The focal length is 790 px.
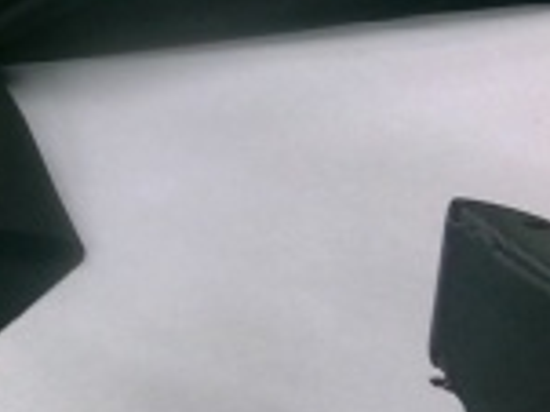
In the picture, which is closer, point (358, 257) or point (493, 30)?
point (358, 257)

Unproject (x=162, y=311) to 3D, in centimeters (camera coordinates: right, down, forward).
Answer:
(-2.1, 2.0, 14.8)

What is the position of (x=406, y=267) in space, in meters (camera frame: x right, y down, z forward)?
(0.024, 0.012, 0.158)

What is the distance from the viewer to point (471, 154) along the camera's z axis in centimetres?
17.6

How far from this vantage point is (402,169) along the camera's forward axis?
173 mm

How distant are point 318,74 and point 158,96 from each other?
1.47 inches

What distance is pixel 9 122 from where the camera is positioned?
0.546 feet

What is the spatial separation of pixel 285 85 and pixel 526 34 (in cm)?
5.8

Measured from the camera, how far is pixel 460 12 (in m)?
0.205

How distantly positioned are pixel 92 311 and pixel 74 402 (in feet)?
0.061

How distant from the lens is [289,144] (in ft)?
0.576

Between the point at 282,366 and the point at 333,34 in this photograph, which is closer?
the point at 282,366

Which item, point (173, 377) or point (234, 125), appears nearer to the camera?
point (173, 377)

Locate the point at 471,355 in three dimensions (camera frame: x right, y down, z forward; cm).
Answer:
(2.1, 1.7, 9.6)

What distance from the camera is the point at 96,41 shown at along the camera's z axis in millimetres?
188

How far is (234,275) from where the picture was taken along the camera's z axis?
154 millimetres

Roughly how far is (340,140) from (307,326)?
0.152 ft

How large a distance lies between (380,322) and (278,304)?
0.72 inches

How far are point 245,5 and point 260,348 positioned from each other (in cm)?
8.9

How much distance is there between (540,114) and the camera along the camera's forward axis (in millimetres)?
185

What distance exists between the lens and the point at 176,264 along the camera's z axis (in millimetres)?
155
